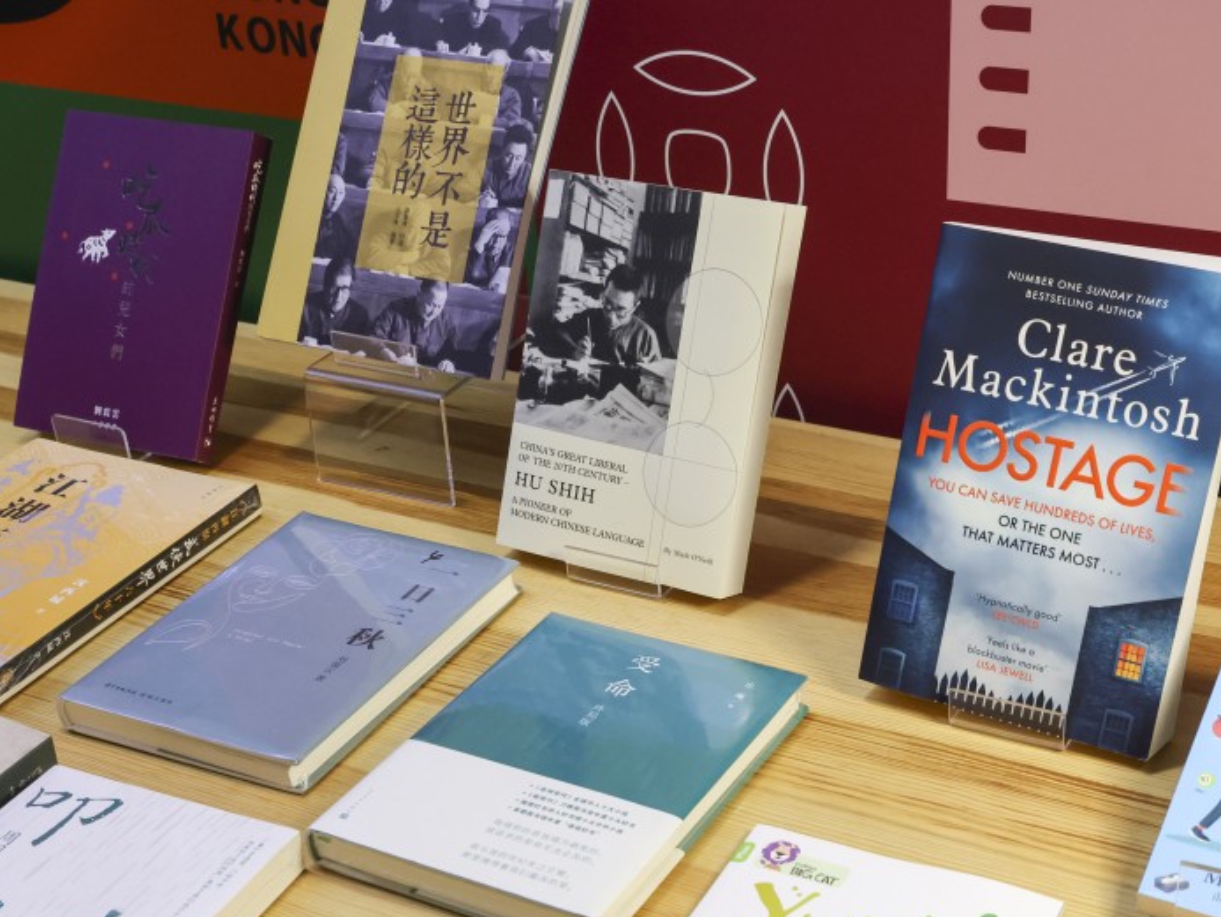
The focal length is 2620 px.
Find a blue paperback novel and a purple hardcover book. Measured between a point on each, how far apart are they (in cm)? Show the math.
Blue paperback novel: at (1060, 483), depth ≈ 126.9 cm
Purple hardcover book: at (143, 280), depth ≈ 151.8 cm
Offset in the image plane ≈ 51.2 cm
Depth offset = 151.8 - 126.9 = 24.9 cm
Total distance = sqrt(offset in the image plane^2 + depth offset^2) = sqrt(51.2^2 + 24.9^2) = 56.9 cm
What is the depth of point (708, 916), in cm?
116.6
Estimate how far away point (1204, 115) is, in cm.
142.7
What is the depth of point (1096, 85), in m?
1.445
